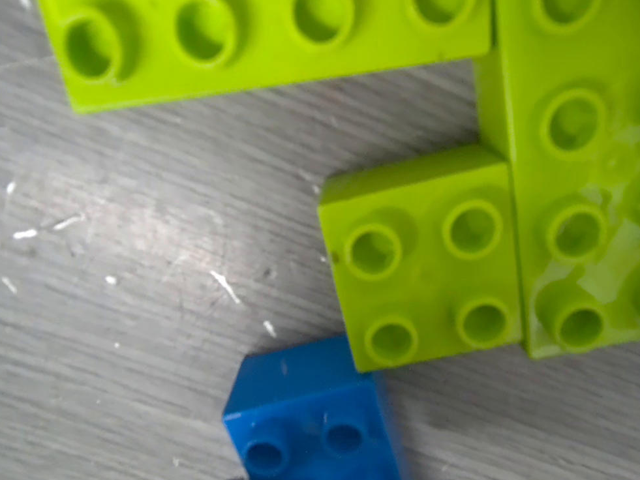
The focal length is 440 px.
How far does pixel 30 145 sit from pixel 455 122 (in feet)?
0.271

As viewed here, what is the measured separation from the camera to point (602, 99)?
0.191ft

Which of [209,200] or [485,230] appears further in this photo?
[209,200]

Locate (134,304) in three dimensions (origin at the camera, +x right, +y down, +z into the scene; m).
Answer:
(-0.041, 0.014, 0.102)

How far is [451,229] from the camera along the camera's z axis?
67 mm

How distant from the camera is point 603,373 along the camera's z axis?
97 millimetres

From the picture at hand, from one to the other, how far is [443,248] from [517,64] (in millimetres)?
27

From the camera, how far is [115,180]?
9.3 cm

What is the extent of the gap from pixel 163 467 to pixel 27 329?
0.046 metres

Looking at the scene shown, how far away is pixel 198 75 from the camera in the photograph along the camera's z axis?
6.5 centimetres

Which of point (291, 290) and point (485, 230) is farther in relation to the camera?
point (291, 290)

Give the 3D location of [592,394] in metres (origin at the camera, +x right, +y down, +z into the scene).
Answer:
(0.066, 0.035, 0.099)

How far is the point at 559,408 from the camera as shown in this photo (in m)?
0.101

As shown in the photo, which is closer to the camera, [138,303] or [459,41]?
[459,41]

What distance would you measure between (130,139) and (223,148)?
1.8 centimetres

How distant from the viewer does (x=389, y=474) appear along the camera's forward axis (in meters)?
0.089

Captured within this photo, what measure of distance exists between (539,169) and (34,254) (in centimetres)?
10.2

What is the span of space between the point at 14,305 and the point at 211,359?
0.045 metres

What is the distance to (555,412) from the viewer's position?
0.101 meters

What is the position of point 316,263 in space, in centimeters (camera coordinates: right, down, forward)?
(0.0, 0.5, 9.5)

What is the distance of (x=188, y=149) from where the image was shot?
8.9cm
